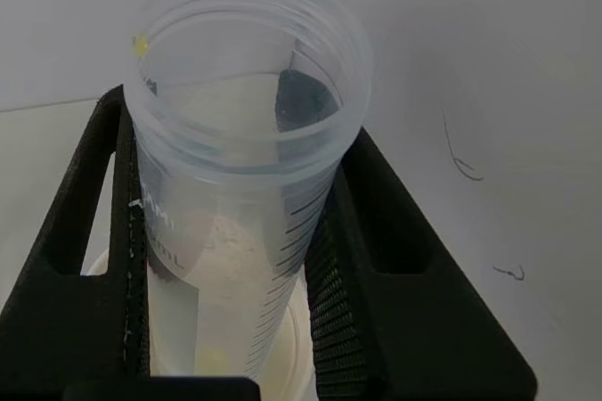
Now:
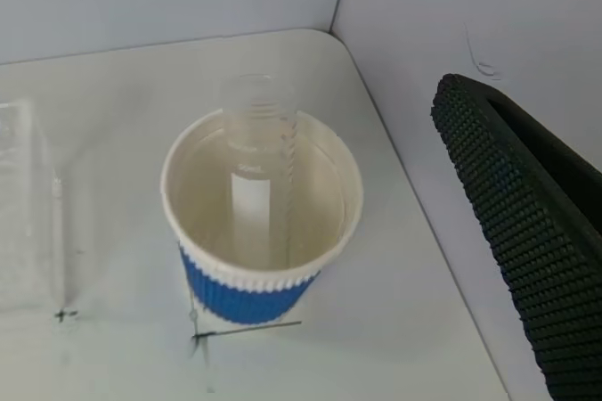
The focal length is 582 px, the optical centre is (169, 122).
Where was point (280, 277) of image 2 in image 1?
out of view
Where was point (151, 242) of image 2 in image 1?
hidden
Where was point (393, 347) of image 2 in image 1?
out of view
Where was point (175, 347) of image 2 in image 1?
out of view
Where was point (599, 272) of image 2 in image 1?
on the gripper
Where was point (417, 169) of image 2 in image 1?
hidden
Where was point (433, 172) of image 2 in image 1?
hidden
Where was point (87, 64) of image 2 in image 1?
[21, 122]
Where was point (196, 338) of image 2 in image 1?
out of view
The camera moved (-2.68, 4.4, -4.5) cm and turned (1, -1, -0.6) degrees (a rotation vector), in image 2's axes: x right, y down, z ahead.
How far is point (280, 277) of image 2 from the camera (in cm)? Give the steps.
In image 1: out of view, so can't triangulate
Depth ≈ 21.0 cm
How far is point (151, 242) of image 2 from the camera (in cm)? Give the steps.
In image 1: hidden, so can't triangulate
Depth ≈ 31.0 cm
